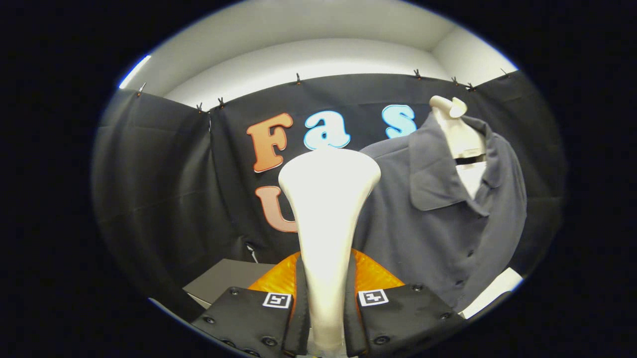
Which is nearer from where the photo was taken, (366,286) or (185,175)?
(366,286)

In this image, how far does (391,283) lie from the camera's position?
0.076m

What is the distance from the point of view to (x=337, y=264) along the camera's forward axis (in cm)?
10.4

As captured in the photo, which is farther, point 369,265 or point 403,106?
point 403,106

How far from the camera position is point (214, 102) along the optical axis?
2.995 ft

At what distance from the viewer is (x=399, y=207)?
21.9 cm

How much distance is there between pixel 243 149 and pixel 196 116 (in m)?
0.493

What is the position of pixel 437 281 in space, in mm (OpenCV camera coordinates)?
(215, 206, 190)

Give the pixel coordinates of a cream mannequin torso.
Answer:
(461, 134)

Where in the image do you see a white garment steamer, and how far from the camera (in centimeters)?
(326, 209), 11.6 centimeters

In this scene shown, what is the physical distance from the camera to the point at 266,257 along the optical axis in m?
1.041

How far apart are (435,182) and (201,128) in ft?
4.157

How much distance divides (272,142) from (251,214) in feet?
1.814

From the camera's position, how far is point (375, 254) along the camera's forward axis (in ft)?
0.712

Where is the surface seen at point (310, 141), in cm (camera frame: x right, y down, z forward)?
(-6.7, -28.0, 88.3)

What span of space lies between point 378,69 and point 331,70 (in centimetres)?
34.1

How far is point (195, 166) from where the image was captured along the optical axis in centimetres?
78.6

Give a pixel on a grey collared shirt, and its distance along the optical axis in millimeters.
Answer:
[448, 218], 195 millimeters

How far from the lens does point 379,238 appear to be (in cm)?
22.2

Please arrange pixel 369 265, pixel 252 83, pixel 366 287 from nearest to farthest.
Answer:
pixel 366 287, pixel 369 265, pixel 252 83
